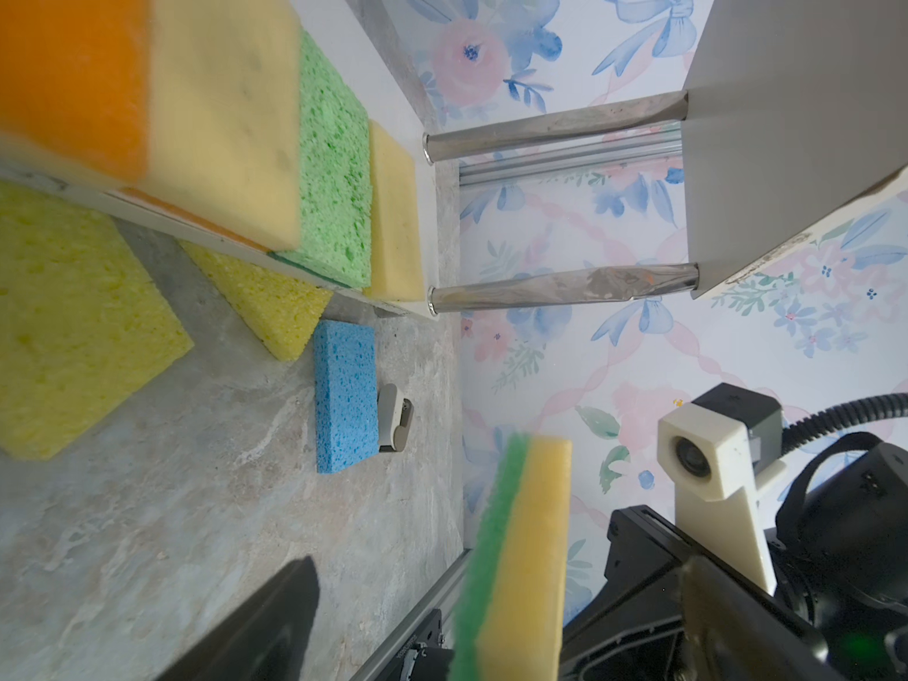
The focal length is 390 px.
Query: Distance of the mustard-yellow rectangular foam sponge at (65,324) from the gripper fingertips in millimetres? Roughly is fine. Leave out the unit.
Result: 196
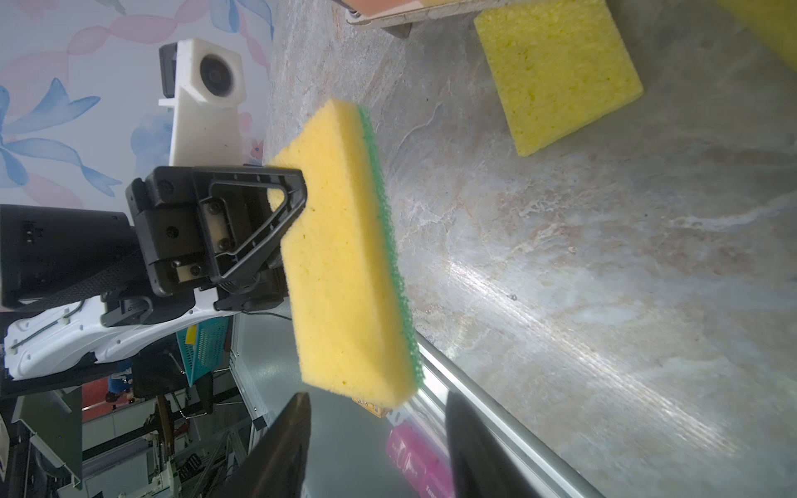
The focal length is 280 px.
Query: Distance of the sponge at (563,69) from the gripper fingertips in millimetres? Roughly is fine. Leave out the unit.
Result: 240
